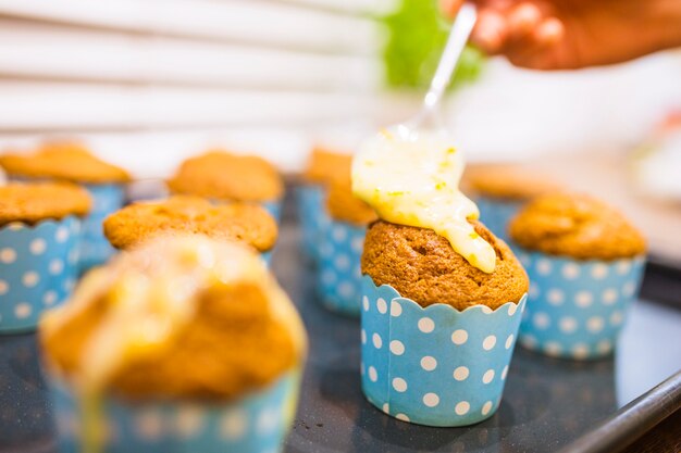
Prompt: is the paper baking cup at 434,356 over 2 cm wide
Response: yes

Prompt: what is distance of the blurred background muffin at 190,222 to the camera
Use centimetres.
Response: 36.4

Prompt: Between the golden brown muffin at 196,332 and the blurred background muffin at 190,222, what's the distance, in centimetres?
Response: 11.5

Prompt: How far away does the golden brown muffin at 196,332 sit from the point where this was shot, in centimetres?
Response: 25.4

